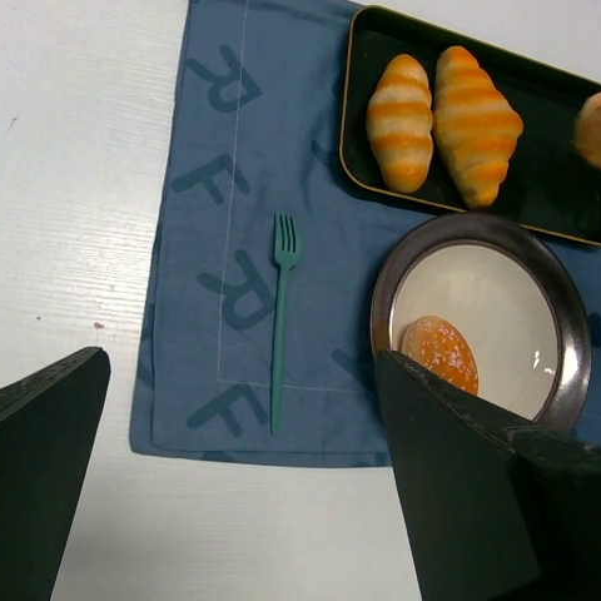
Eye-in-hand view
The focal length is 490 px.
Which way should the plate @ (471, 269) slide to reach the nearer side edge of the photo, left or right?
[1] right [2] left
1
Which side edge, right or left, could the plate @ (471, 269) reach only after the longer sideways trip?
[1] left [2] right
1
